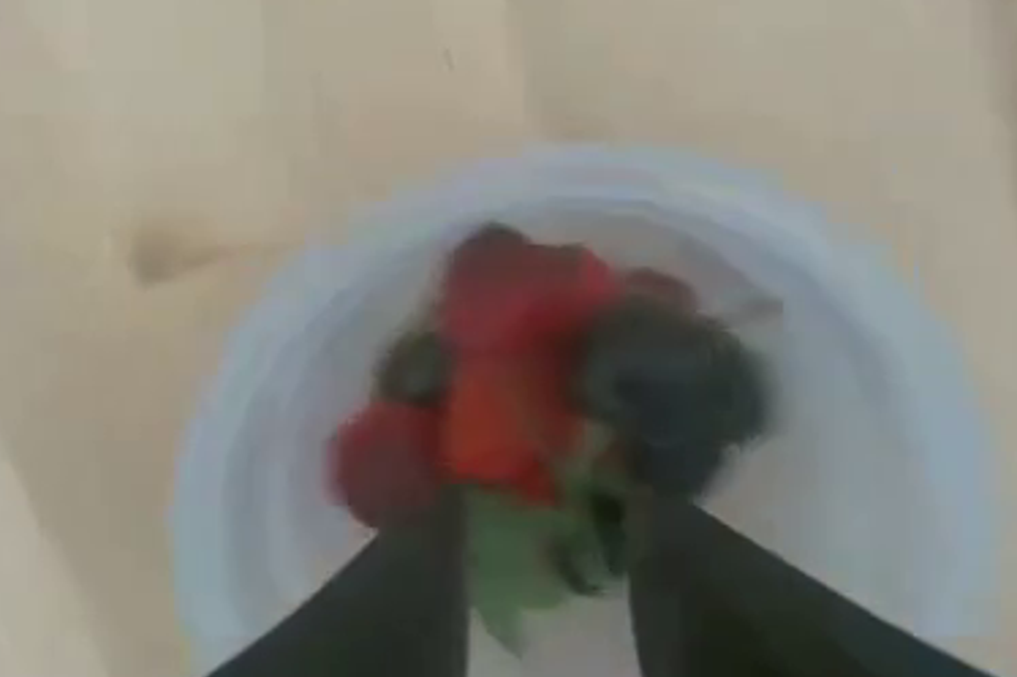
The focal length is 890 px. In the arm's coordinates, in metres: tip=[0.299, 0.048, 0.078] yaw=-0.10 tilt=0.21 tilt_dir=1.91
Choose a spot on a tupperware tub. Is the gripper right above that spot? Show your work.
Tupperware tub: pixel (855, 493)
Where the gripper would land: (561, 403)
Offset right in the image ≈ 0.065 m
Offset up in the image ≈ -0.020 m
Image right, in the arm's axes = (cos(yaw), sin(yaw)) = (cos(-0.10), sin(-0.10)) = (0.995, -0.100)
Image up, in the arm's axes = (-sin(yaw), cos(yaw)) = (0.100, 0.995)
Move = offset right × image right + offset up × image up = 0.065 × (0.995, -0.100) + (-0.020) × (0.100, 0.995) = (0.063, -0.026) m
Goal = tip + move = (0.299, 0.048) + (0.063, -0.026) = (0.362, 0.022) m
Distance to move = √(0.063² + (-0.026)²) = 0.068 m
Lined up (within 0.02 m)? 0.068 ≥ 0.02, so no
